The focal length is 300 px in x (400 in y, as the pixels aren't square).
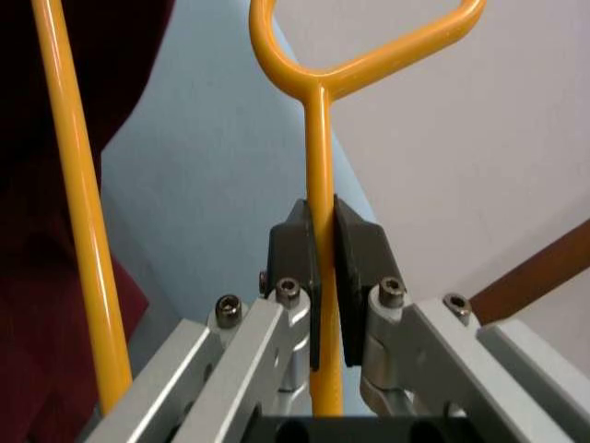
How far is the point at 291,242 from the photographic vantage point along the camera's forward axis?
0.105 m

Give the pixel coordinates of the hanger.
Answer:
(319,138)

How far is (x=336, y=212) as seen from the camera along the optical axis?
4.89 inches

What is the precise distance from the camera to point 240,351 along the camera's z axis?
67 mm

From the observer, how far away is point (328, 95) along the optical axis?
0.132m

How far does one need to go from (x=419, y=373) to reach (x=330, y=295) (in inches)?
2.02

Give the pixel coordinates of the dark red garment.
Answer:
(121, 55)

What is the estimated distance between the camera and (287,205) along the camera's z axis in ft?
1.616

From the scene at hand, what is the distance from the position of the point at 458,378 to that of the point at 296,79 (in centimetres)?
10.5

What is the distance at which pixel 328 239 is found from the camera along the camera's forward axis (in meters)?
0.123

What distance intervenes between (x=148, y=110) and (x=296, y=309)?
0.509m

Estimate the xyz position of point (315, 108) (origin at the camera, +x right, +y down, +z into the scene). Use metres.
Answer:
(0.010, -0.038, 0.130)

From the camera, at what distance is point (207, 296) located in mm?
535

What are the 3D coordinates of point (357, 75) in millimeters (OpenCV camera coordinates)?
(29, -50, 134)

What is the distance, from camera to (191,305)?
531 millimetres
